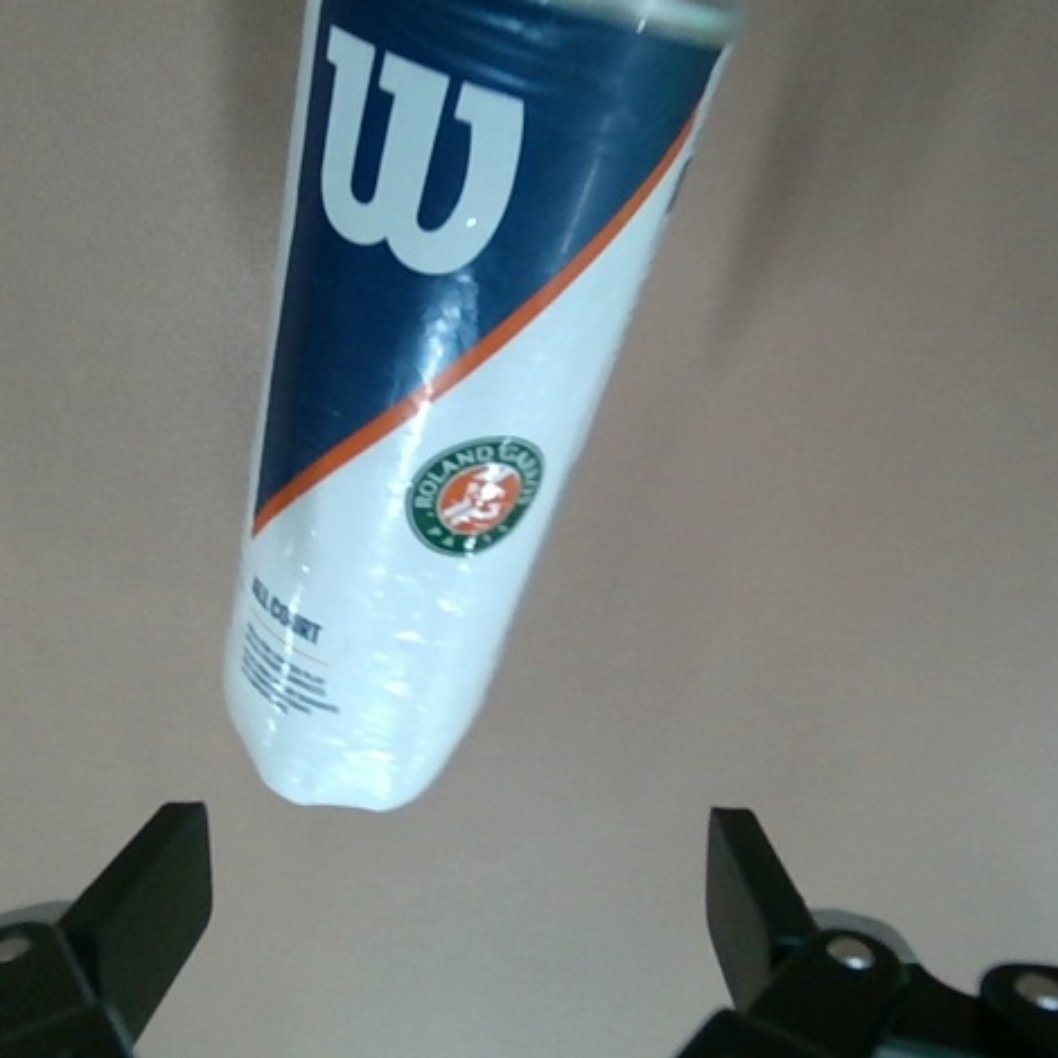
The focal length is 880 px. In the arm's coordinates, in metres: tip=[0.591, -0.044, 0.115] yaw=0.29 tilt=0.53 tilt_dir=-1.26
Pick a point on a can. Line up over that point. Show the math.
Can: at (492, 131)
Going straight down, the gripper lands at: (464, 662)
Gap right in the image ≈ 0.010 m
Gap up in the image ≈ 0.118 m
Image right, in the arm's axes = (cos(yaw), sin(yaw)) = (cos(0.29), sin(0.29)) = (0.958, 0.286)
Image up, in the arm's axes = (-sin(yaw), cos(yaw)) = (-0.286, 0.958)
Move = gap right × image right + gap up × image up = 0.010 × (0.958, 0.286) + 0.118 × (-0.286, 0.958) = (-0.024, 0.116) m
Goal = tip + move = (0.591, -0.044) + (-0.024, 0.116) = (0.567, 0.072) m
Length of the move = √((-0.024)² + 0.116²) = 0.118 m
Already lined up (within 0.02 m)? 0.118 ≥ 0.02, so no
